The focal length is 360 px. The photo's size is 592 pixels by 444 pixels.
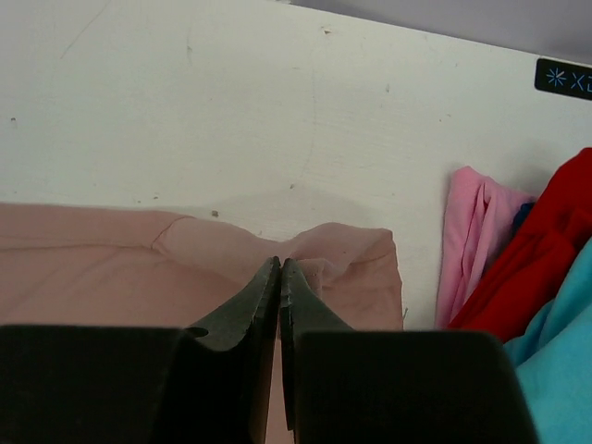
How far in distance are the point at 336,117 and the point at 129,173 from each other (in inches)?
7.76

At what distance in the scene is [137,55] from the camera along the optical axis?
0.341 metres

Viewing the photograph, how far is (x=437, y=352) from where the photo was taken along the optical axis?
33mm

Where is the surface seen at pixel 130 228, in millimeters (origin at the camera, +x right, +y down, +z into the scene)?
(-145, 1, 315)

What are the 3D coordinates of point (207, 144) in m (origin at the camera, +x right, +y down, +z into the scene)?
(-0.081, -0.076, 0.332)

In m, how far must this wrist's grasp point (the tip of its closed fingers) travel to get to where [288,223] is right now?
0.177

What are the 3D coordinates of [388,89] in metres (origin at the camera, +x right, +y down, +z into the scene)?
(0.088, -0.132, 0.344)

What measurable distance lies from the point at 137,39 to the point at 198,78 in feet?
0.234

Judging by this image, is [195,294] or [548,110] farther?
[548,110]

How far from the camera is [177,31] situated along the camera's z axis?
34.5cm

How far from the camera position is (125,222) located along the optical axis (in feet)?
1.040

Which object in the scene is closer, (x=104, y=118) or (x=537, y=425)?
(x=537, y=425)

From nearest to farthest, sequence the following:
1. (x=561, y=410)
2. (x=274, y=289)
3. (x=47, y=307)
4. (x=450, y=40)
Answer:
1. (x=274, y=289)
2. (x=561, y=410)
3. (x=47, y=307)
4. (x=450, y=40)

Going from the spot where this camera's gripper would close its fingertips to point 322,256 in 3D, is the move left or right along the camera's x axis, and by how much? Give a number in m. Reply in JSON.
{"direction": "right", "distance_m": 0.029}

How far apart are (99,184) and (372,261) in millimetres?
253

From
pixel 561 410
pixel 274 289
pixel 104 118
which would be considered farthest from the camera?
pixel 104 118

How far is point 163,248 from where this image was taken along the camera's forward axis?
1.026 ft

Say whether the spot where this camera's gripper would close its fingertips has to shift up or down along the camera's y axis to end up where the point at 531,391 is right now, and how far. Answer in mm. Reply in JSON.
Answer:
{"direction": "down", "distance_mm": 81}

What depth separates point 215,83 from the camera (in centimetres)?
34.0

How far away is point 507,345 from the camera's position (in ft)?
0.819

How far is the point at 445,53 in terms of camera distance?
1.152 ft

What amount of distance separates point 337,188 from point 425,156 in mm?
88

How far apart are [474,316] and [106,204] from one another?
1.040ft

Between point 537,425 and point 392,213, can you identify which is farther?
point 392,213

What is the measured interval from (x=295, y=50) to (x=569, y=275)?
0.293 m

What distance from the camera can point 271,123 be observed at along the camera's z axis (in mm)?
336

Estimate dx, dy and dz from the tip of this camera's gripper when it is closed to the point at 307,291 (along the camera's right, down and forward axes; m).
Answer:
(0.010, 0.002, -0.043)
